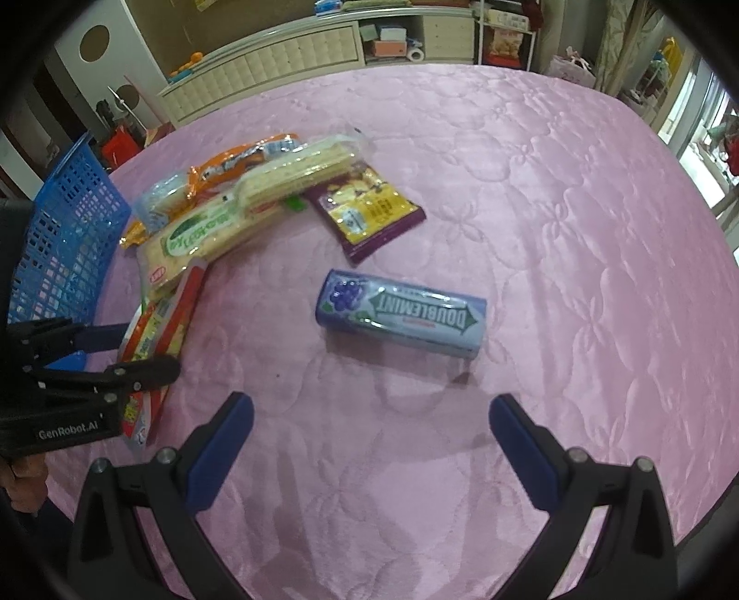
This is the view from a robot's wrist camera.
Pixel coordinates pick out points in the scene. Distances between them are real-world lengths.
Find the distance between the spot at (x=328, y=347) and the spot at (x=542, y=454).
10.7 cm.
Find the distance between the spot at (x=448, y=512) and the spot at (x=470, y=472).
2.1 cm.
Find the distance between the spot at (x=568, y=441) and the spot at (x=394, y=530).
9.2 cm.
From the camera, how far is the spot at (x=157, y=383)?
12.6 cm.
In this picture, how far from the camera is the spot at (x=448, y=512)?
10.1 cm.
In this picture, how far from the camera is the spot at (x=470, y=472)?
10.7 cm.
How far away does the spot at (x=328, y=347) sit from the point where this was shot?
14.0 cm.
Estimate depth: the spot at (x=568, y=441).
10.1 cm.
